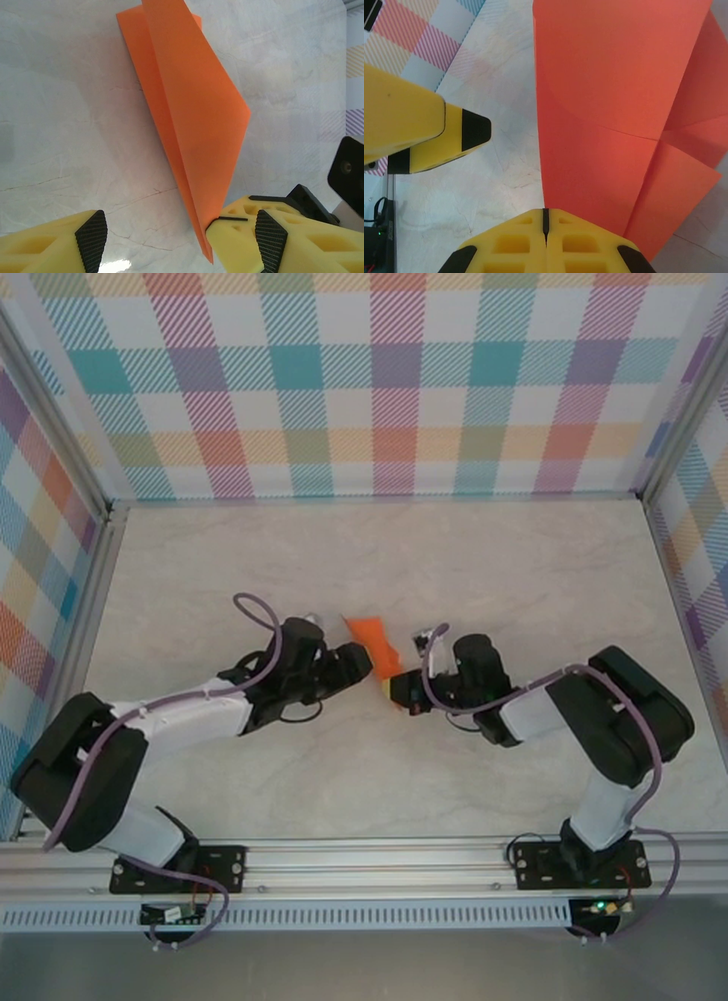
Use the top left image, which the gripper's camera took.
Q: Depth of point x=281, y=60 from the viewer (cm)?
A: Around 32.5 cm.
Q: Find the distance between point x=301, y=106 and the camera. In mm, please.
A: Somewhere near 374 mm.
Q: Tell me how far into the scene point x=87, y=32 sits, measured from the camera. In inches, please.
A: The depth is 5.6 in.
